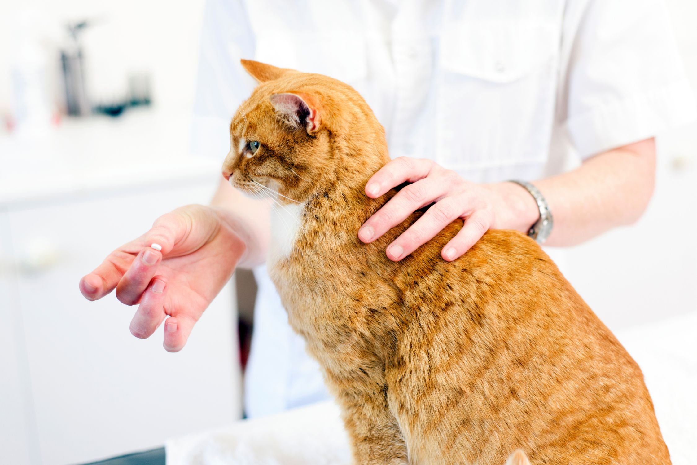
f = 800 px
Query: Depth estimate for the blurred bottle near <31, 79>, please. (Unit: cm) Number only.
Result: 131.8
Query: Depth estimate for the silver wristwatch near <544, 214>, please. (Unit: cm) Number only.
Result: 76.0
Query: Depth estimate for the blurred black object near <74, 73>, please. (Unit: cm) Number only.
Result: 141.2
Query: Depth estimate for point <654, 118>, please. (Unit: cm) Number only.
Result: 84.5
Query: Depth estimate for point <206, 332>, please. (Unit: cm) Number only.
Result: 120.9
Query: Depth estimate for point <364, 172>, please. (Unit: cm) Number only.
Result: 62.9
